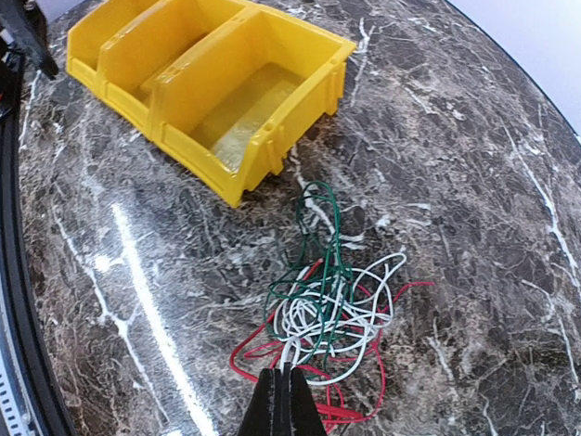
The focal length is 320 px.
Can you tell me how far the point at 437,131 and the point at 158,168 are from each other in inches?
11.94

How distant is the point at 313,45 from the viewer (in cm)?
28.2

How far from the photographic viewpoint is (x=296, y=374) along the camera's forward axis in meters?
0.085

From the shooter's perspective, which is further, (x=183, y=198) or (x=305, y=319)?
(x=183, y=198)

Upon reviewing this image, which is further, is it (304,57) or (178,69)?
(304,57)

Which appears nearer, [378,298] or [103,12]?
[378,298]

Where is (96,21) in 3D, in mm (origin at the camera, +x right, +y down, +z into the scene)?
(-270, -277, 330)

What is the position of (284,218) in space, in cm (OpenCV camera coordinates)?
(-0.6, 0.0, 29.0)

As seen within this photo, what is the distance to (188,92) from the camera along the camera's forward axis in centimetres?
27.7

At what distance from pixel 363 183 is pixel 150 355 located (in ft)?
0.845

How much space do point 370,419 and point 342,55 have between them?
31.6 cm

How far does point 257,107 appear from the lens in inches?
12.95

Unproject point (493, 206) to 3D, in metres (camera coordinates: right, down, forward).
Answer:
(0.208, -0.012, 0.282)

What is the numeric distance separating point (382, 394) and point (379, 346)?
0.044m

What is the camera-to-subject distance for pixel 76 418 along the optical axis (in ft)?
0.761

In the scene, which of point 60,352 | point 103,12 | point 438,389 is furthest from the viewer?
point 103,12

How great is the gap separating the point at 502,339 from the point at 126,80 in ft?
1.631

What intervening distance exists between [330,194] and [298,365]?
0.510 ft

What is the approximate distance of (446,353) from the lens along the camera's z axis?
0.792ft

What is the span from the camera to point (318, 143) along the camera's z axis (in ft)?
1.027

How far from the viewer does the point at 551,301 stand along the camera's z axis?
0.245 meters

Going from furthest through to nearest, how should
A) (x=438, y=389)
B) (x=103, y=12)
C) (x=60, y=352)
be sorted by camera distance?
(x=103, y=12)
(x=60, y=352)
(x=438, y=389)

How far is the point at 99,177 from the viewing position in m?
0.318
